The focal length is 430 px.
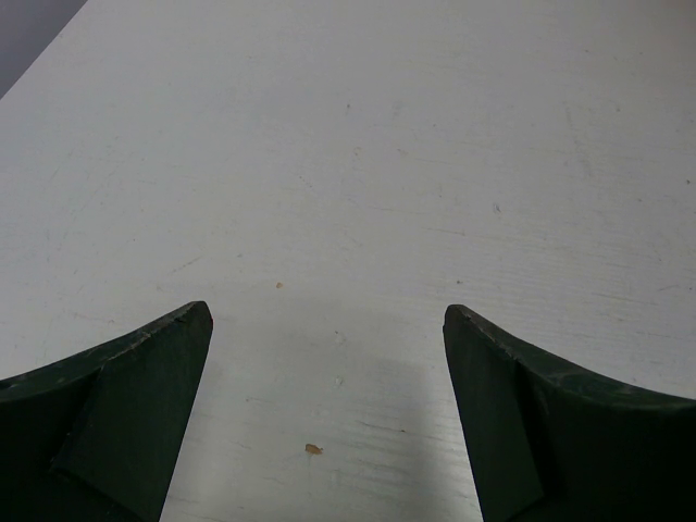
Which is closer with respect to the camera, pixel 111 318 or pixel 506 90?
pixel 111 318

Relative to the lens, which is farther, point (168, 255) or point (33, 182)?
point (33, 182)

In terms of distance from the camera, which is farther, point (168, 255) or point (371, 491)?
point (168, 255)

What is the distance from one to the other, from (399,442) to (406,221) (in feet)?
0.361

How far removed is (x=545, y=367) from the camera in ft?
0.293

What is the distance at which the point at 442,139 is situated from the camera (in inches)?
10.06

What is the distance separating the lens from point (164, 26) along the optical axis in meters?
0.321

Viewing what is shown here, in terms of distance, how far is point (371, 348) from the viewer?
191 mm

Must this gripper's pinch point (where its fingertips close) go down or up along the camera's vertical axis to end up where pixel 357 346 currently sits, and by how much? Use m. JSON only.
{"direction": "down", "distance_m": 0.020}

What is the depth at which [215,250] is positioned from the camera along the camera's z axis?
0.718 ft

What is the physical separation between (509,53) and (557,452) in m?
0.298

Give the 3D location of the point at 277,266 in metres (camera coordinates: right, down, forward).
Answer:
(-0.031, 0.001, 0.213)

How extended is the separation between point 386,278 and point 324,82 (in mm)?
153

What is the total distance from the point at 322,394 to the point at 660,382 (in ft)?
0.476

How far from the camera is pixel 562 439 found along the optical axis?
7.2cm

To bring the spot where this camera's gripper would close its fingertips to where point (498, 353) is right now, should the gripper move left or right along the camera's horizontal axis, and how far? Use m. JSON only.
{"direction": "right", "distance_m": 0.043}

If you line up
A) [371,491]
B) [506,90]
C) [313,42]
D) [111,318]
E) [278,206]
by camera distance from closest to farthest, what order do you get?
1. [371,491]
2. [111,318]
3. [278,206]
4. [506,90]
5. [313,42]

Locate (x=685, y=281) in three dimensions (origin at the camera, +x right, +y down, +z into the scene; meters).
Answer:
(0.168, 0.008, 0.205)

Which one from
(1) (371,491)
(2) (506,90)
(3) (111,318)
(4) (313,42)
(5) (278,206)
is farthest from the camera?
(4) (313,42)

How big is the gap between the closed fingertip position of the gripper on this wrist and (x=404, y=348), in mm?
57

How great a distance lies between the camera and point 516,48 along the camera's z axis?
0.984 ft

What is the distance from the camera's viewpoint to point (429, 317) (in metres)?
0.198

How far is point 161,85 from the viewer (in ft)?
0.939

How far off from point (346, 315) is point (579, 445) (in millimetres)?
137

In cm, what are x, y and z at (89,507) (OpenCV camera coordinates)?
(-4.8, 4.7, 8.1)

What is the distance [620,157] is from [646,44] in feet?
0.395

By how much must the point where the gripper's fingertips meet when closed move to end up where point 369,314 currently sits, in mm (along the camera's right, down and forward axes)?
(19, 6, 50)
